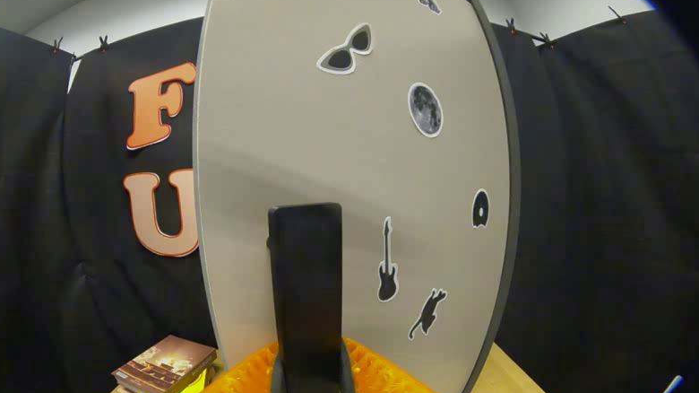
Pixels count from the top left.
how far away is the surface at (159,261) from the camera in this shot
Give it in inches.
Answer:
26.6in
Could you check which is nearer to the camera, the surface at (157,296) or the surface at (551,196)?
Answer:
The surface at (157,296)
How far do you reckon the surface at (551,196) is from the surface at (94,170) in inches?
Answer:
59.7in
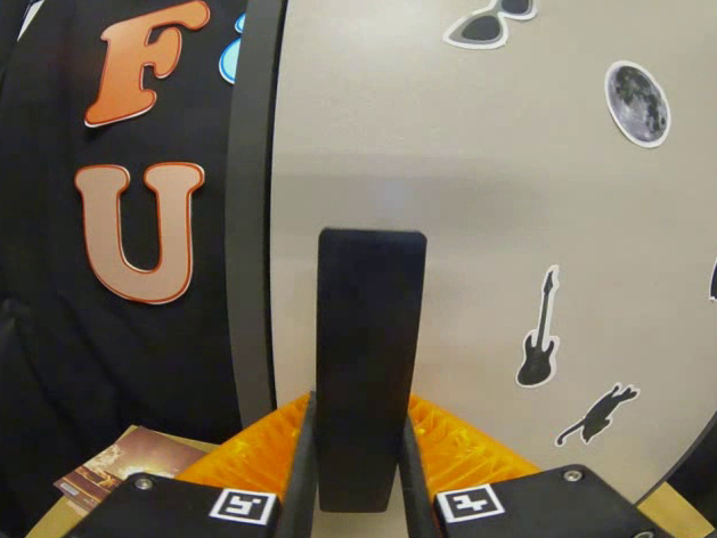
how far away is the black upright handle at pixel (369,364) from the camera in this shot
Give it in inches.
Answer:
4.2in
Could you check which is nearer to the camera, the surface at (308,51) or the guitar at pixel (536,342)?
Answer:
The surface at (308,51)
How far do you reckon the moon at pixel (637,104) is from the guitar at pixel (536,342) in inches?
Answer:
5.0in
